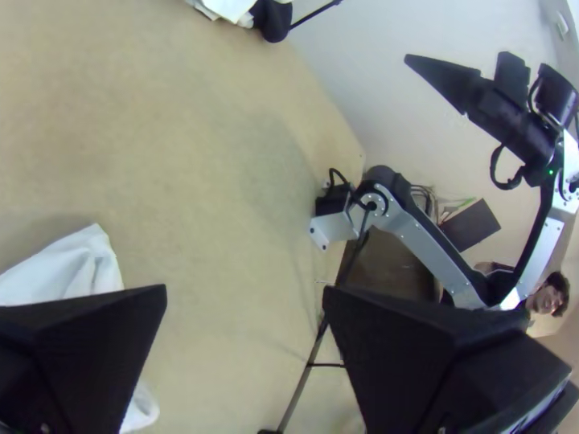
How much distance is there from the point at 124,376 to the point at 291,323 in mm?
304

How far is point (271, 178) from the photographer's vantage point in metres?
0.36

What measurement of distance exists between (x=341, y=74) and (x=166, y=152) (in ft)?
3.94

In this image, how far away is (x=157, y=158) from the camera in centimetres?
23.5

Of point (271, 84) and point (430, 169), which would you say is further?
point (430, 169)

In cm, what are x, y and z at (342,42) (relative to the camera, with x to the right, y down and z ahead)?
(27.9, -79.9, 108.5)

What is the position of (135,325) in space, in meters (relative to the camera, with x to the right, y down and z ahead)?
(-0.048, 0.035, 0.074)

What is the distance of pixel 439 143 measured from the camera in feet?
4.04

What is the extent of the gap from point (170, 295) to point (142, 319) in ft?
0.53

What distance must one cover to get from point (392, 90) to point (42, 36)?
4.343ft

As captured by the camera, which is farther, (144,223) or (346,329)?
(144,223)

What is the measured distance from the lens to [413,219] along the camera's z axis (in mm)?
337

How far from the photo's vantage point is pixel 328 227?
16.18 inches

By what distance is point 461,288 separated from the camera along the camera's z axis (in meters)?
0.36

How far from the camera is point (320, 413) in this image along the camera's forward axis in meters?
0.38

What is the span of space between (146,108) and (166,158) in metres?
0.06

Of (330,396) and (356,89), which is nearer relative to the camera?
(330,396)

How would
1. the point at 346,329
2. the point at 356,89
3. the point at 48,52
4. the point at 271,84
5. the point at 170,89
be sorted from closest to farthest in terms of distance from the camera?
1. the point at 346,329
2. the point at 48,52
3. the point at 170,89
4. the point at 271,84
5. the point at 356,89

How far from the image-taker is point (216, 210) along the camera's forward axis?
281 mm

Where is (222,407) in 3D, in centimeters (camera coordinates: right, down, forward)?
(-6.5, 20.9, 24.5)

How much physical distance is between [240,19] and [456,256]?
1.490ft

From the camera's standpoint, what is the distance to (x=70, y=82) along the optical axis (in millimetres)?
168

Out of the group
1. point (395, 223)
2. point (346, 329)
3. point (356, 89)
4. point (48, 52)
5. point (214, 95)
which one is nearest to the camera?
point (346, 329)
